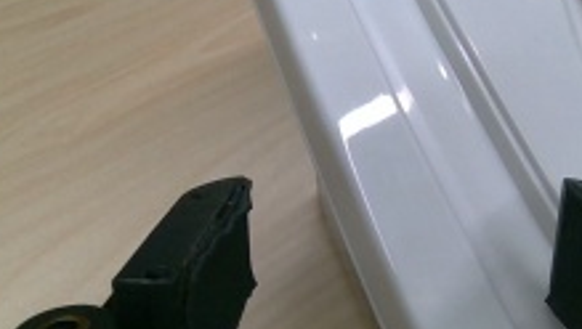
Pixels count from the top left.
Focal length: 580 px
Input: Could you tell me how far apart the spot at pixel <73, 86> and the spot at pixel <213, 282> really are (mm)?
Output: about 229mm
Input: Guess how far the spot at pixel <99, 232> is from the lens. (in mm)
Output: about 248mm
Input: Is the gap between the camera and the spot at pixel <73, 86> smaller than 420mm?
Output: yep
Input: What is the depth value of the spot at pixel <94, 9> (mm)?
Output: about 310mm
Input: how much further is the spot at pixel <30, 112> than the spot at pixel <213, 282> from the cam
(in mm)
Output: about 196mm
